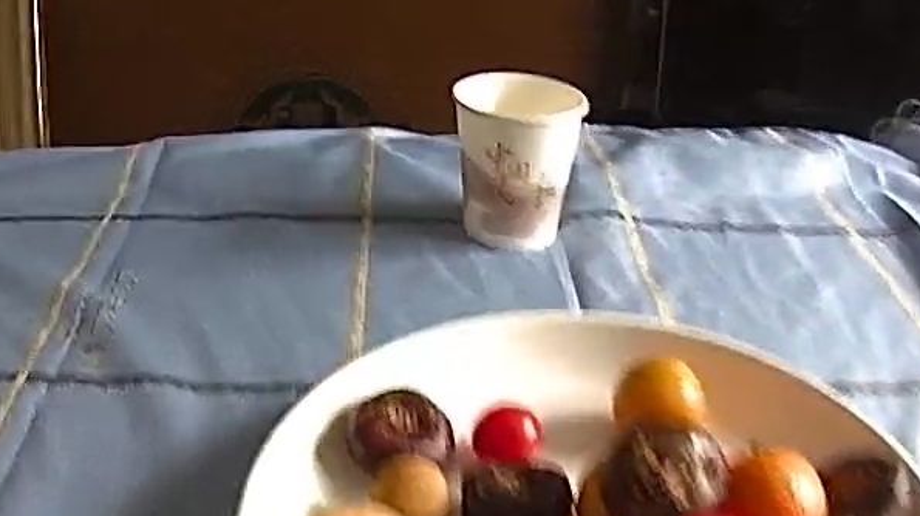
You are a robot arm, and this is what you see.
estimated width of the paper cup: 6.0 cm.
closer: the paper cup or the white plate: The white plate.
